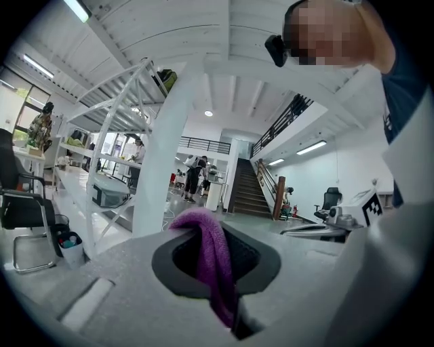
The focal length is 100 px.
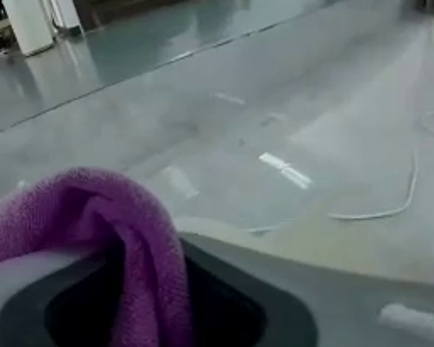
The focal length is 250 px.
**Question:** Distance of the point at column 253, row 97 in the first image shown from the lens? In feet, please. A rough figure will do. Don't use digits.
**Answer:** Sixteen feet.

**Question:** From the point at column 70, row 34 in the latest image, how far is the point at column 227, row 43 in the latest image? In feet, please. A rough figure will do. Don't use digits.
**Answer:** Six feet.

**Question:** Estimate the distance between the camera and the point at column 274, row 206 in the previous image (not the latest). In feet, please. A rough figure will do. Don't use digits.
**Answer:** Nine feet.

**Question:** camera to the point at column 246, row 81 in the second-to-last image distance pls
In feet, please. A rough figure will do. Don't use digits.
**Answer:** Thirteen feet.

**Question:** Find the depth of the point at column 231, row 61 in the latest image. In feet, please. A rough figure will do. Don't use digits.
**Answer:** Three feet.

